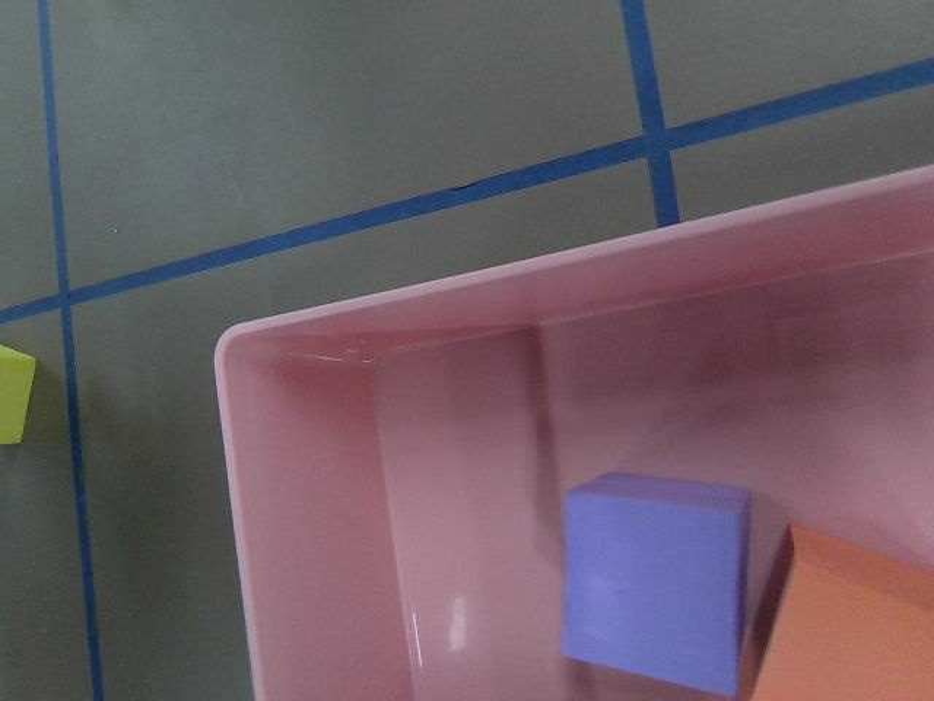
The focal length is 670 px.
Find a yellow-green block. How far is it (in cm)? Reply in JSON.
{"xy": [18, 365], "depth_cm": 47.2}
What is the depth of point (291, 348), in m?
0.301
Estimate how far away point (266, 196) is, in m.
0.397
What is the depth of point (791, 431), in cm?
27.6
